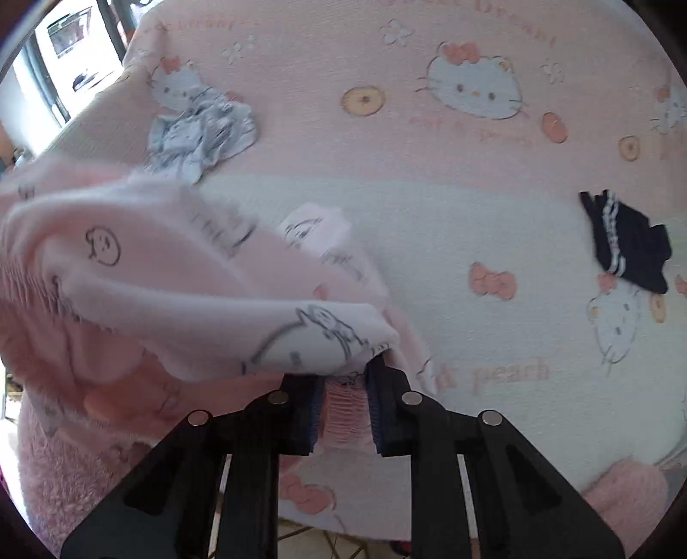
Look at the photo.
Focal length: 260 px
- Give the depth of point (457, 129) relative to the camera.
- 35.7 cm
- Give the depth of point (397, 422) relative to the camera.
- 7.1 cm
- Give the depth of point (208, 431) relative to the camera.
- 6.2 cm
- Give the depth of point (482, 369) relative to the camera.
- 20.7 cm
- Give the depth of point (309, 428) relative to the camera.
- 7.0 cm
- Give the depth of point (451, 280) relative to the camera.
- 26.3 cm
